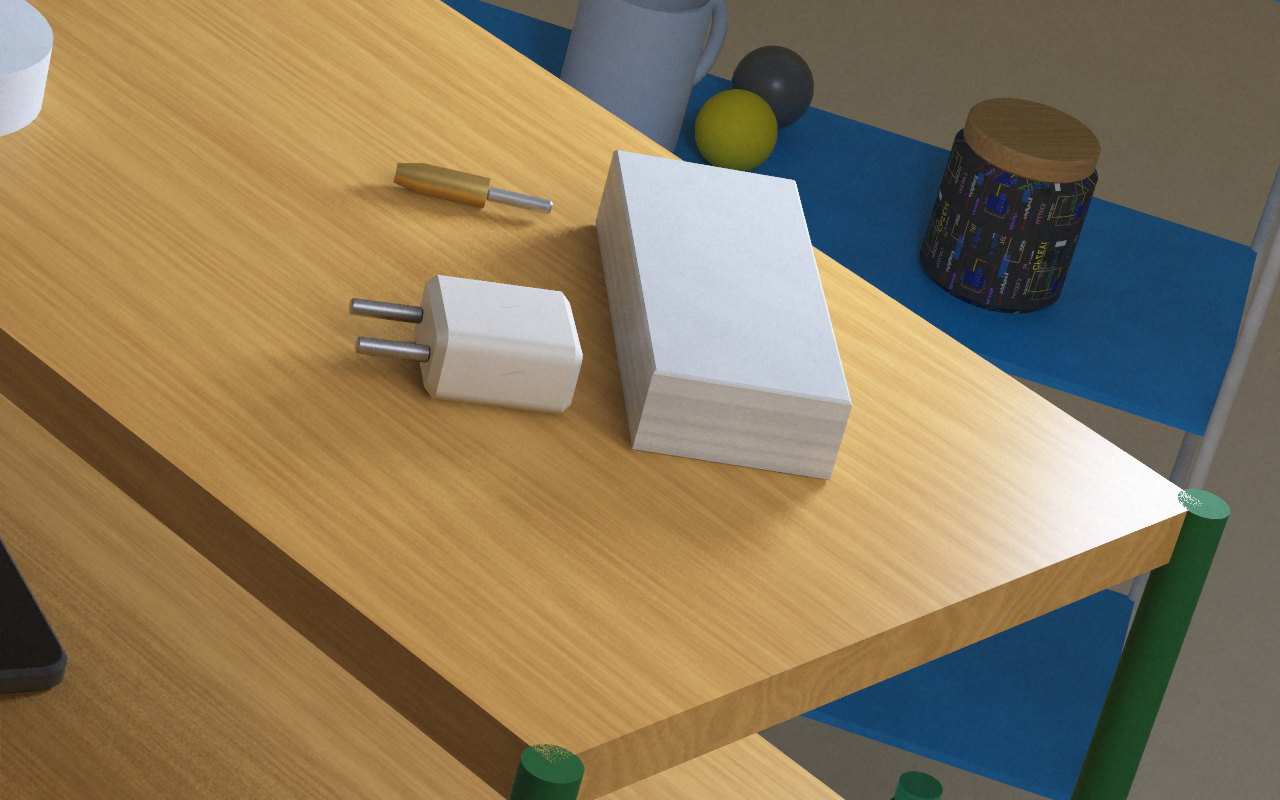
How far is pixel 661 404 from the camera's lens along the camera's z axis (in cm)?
101.7

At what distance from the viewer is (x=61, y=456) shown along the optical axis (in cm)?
124.2

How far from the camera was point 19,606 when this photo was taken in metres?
1.154

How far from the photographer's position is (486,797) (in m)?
1.142

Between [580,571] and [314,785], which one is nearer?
[580,571]

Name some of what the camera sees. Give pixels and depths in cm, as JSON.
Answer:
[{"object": "box", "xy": [720, 317], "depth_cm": 104.3}]

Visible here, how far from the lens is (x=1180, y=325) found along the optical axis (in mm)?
2473

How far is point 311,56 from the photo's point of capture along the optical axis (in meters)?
1.173

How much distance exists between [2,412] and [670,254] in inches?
11.04

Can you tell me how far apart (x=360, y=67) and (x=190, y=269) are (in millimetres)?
143

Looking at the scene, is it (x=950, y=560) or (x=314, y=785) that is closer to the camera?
(x=950, y=560)

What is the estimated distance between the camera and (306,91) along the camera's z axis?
1.153 meters

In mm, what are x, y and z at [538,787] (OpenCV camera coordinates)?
(-22, 85, 894)

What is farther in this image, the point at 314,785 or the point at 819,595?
the point at 314,785

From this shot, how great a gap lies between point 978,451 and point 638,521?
114 mm

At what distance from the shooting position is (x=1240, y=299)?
2.523 meters

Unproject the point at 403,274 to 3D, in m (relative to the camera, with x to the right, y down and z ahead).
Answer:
(-0.062, -0.033, 1.074)

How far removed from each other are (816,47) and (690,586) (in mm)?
3106
